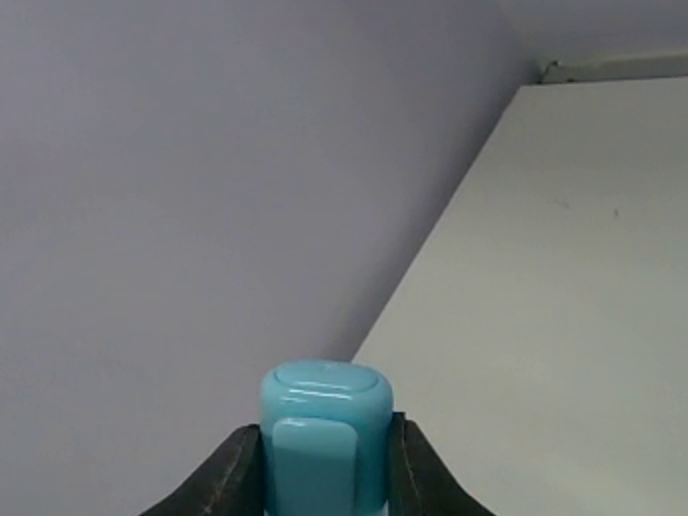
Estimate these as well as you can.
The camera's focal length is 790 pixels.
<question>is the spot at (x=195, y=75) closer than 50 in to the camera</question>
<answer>yes</answer>
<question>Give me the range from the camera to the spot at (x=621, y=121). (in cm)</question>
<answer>Maybe 66.5 cm.</answer>
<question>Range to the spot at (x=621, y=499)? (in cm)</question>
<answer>Roughly 45.7 cm from the viewpoint.</answer>
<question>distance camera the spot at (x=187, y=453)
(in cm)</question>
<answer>About 64.0 cm from the camera.</answer>
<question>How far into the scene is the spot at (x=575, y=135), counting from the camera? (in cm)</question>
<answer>Close to 69.2 cm.</answer>
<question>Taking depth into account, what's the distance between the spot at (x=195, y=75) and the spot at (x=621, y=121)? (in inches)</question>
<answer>About 13.6 in.</answer>
